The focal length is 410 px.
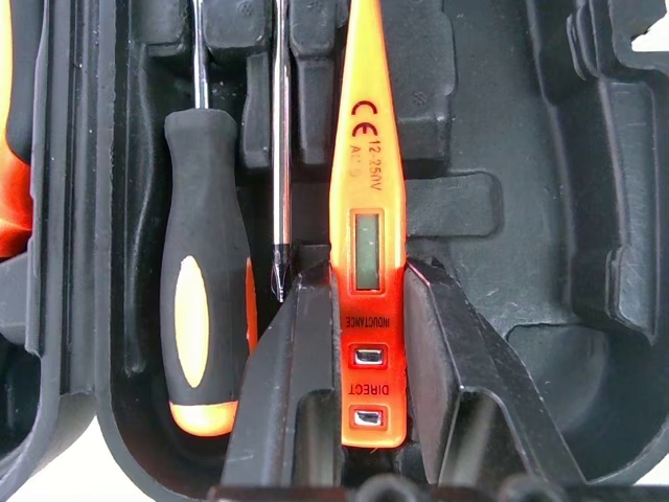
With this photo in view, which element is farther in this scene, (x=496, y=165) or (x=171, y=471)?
(x=496, y=165)

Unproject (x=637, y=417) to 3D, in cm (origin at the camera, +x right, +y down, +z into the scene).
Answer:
(7.2, 3.9, 9.6)

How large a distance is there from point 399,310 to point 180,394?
0.185 ft

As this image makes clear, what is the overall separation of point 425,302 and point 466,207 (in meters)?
0.054

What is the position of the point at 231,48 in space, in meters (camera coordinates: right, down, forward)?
(-0.027, -0.054, 0.108)

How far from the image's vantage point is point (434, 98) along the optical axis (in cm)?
10.4

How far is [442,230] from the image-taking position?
0.119m

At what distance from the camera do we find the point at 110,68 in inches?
4.07

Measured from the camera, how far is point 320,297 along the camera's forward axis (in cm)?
7.8

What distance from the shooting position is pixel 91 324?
9.9 cm

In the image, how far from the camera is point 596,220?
10.8cm

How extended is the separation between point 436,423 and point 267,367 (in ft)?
0.093

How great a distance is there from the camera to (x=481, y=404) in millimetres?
58

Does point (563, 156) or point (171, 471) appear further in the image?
point (563, 156)

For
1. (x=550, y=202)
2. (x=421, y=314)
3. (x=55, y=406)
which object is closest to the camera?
(x=421, y=314)

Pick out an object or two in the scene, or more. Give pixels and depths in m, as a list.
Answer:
- red tester screwdriver (366,241): 0.092 m

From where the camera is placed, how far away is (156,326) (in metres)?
0.107

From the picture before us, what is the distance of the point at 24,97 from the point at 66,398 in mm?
77
